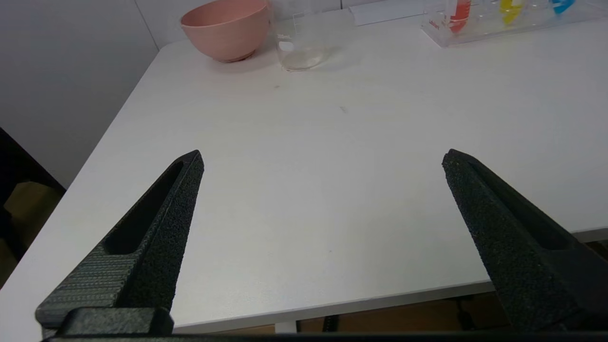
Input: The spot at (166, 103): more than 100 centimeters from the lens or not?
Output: no
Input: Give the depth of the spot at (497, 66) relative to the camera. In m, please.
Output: 0.373
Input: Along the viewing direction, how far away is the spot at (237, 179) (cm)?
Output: 31.0
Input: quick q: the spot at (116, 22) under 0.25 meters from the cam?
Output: no
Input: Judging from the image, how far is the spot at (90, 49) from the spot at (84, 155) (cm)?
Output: 31.0
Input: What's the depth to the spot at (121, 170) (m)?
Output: 0.353
